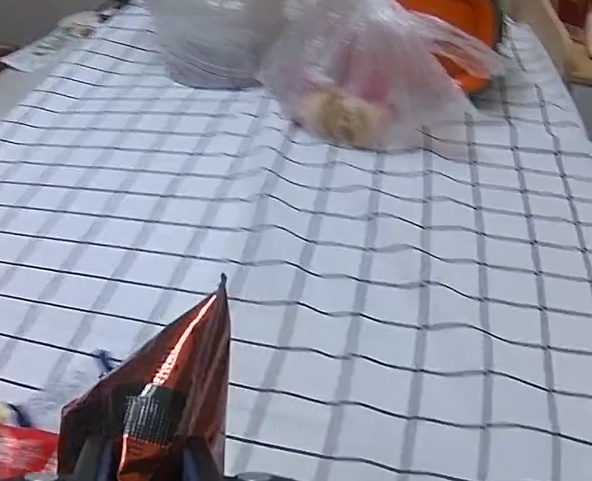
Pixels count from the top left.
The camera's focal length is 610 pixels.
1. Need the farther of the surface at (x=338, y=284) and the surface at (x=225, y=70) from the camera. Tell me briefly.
The more distant is the surface at (x=225, y=70).
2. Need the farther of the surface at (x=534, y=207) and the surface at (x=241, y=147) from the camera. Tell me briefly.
The more distant is the surface at (x=241, y=147).
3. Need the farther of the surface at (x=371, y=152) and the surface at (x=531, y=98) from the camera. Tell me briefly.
The more distant is the surface at (x=531, y=98).
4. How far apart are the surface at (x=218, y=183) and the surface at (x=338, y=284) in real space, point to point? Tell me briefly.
approx 17.0 cm
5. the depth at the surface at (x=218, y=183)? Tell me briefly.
Close to 56.2 cm.
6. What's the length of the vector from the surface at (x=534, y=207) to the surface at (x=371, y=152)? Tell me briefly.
Best guess: 16.6 cm.
